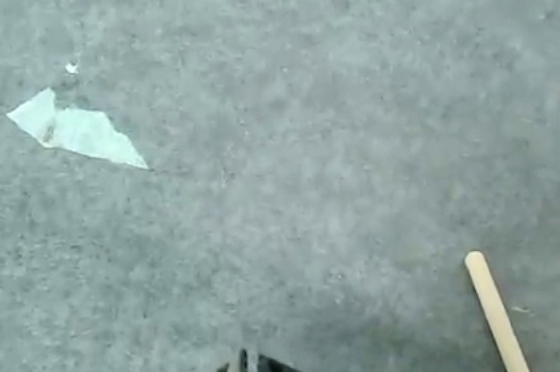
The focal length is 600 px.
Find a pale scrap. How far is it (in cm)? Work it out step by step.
Position in the image: (76, 130)
Edge pixels: (20, 105), (146, 163)
Apparent span = √((146 - 20)² + (163 - 105)²) = 139 px
Actual span ≈ 3.8 cm
Distance = focal length × actual span / apparent span = 600 × 3.8 / 139 = 16.4 cm
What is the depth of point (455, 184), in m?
0.166
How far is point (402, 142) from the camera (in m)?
0.168
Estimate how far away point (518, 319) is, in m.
0.160
